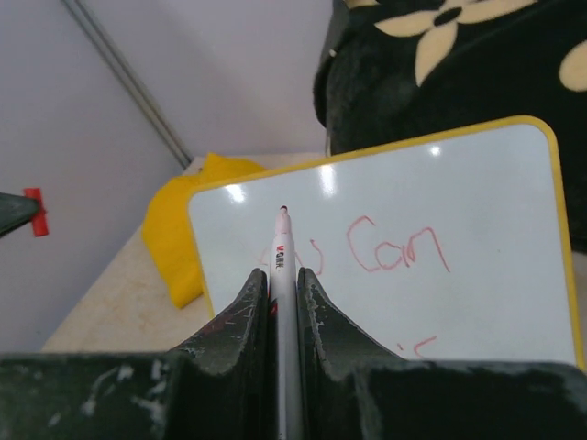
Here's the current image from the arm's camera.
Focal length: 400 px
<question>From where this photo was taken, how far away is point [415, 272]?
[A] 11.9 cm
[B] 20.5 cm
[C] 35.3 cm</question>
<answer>C</answer>
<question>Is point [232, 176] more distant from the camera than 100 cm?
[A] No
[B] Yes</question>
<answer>A</answer>
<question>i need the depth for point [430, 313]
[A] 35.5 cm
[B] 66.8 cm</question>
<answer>A</answer>
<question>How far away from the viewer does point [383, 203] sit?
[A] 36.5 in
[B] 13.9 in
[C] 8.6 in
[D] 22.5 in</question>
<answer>B</answer>
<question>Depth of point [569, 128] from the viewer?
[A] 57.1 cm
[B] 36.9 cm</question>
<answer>B</answer>
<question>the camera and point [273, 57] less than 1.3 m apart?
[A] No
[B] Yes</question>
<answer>B</answer>
